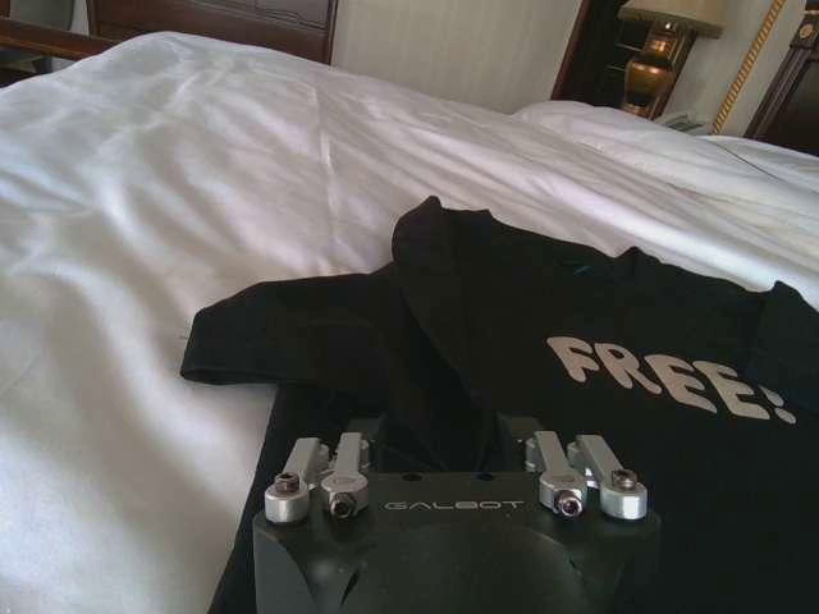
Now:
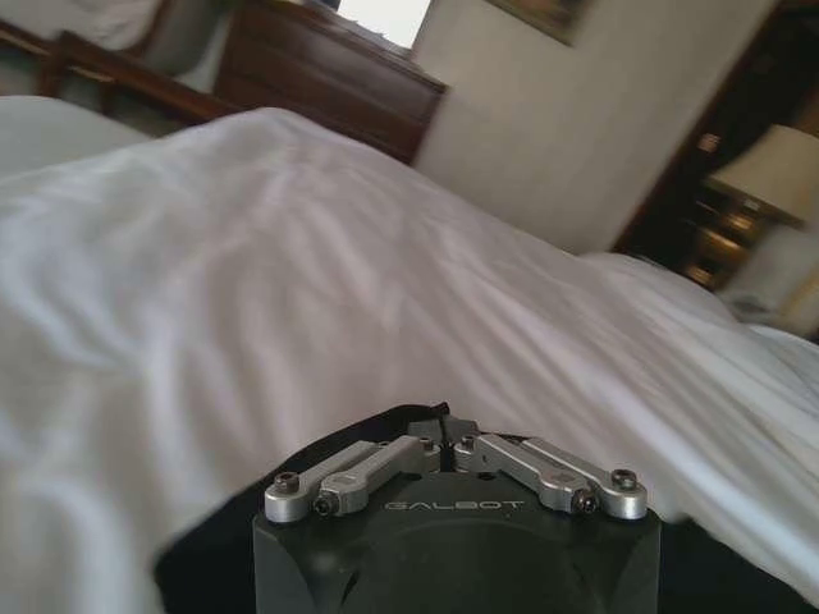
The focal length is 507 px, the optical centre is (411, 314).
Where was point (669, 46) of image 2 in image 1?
out of view
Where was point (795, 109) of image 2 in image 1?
out of view
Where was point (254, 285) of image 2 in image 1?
[184, 149]
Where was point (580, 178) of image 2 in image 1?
[499, 50]
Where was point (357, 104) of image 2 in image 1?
[252, 27]
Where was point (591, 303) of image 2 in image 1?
[525, 135]
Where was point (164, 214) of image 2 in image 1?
[75, 111]
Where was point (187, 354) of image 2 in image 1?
[135, 193]
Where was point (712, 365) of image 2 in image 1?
[649, 164]
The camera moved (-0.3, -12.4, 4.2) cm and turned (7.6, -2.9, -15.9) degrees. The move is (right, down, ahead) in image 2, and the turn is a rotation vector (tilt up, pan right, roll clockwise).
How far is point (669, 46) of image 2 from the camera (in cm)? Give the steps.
Same point in image 1: out of view, so can't triangulate
Estimated depth ≈ 305.9 cm
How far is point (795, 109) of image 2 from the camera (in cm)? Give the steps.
Same point in image 1: out of view, so can't triangulate
Estimated depth ≈ 298.6 cm
